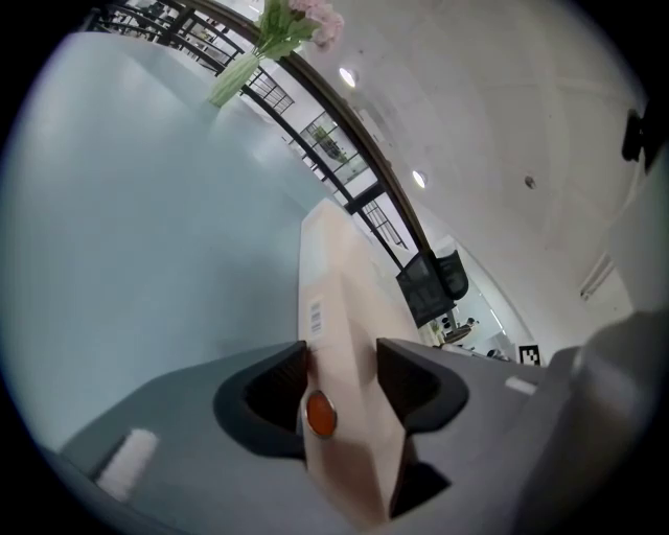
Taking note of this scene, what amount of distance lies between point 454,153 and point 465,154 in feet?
1.104

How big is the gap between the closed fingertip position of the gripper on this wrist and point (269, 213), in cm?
16.3

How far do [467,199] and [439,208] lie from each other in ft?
3.135

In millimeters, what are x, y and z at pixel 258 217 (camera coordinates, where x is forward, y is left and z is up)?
(159, 87, 51)

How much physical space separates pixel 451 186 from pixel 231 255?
5.145 m

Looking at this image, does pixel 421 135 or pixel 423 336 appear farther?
pixel 421 135

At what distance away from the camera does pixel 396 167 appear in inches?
207.45

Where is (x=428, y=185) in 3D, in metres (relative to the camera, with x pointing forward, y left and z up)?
(4.216, -2.821, 2.463)

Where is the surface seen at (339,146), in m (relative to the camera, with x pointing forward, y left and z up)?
(5.287, -0.060, 4.579)

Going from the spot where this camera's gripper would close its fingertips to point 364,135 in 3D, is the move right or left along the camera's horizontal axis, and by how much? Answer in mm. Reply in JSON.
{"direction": "right", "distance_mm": 99}

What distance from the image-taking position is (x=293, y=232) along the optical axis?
0.203 m

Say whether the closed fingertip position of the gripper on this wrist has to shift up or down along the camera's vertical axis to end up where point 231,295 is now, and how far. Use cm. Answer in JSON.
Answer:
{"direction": "up", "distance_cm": 3.3}

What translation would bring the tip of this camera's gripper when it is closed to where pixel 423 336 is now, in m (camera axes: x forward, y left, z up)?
(1.007, -0.692, -0.540)

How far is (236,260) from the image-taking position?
11.0 centimetres

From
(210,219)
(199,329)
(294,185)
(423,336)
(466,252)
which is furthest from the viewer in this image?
(466,252)

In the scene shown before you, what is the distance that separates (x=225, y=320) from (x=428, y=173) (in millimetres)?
5635

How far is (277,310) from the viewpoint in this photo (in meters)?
0.118

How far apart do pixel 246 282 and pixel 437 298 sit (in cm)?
107.1

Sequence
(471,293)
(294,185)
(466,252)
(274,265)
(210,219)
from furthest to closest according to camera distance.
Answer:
1. (471,293)
2. (466,252)
3. (294,185)
4. (274,265)
5. (210,219)

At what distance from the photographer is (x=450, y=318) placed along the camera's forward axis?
1594mm

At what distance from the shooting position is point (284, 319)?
121 mm

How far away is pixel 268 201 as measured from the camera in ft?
0.627

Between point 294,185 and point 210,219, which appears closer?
point 210,219

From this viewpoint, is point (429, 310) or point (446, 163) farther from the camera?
point (446, 163)

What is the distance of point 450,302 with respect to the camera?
890mm

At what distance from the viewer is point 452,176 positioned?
10.613 feet

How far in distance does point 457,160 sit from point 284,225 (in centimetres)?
449.2
